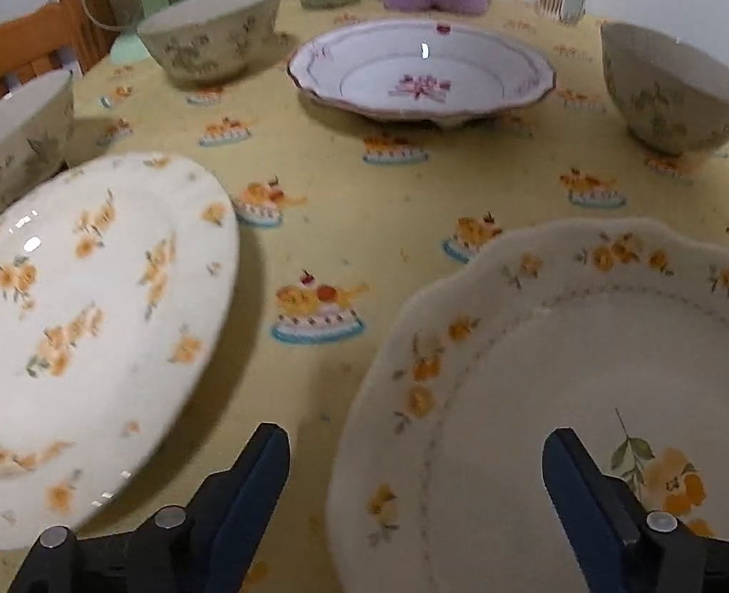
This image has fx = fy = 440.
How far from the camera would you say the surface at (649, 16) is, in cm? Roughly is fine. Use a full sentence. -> The z-distance from the camera to the surface at (649, 16) is 44 centimeters.
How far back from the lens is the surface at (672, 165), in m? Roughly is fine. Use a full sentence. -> From the viewpoint of this photo, the surface at (672, 165) is 0.24 meters away.
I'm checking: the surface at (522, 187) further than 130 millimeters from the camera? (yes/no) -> yes
